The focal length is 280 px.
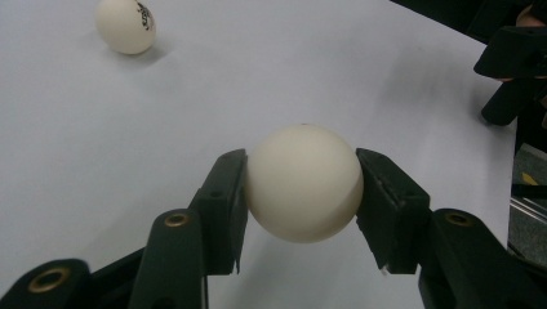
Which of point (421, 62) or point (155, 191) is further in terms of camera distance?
point (421, 62)

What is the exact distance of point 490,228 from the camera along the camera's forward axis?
0.188 metres

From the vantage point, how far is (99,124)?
0.177 m

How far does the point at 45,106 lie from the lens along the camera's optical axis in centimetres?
17.7

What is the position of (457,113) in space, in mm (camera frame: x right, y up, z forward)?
(168, 38, 255)

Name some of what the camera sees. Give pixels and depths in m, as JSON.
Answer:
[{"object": "held ball", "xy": [303, 183], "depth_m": 0.071}]

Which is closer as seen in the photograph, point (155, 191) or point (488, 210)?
point (155, 191)

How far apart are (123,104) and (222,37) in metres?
0.112

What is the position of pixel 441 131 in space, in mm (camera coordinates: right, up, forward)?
(143, 19, 236)

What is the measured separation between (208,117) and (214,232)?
0.134m

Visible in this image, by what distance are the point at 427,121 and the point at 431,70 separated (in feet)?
0.279

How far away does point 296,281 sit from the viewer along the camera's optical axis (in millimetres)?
144

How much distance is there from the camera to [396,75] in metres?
0.273

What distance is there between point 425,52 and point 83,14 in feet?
1.115

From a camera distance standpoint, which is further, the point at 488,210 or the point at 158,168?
the point at 488,210

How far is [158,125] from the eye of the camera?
0.184 m

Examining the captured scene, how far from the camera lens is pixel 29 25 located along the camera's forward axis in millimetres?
216

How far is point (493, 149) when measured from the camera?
23.5 cm
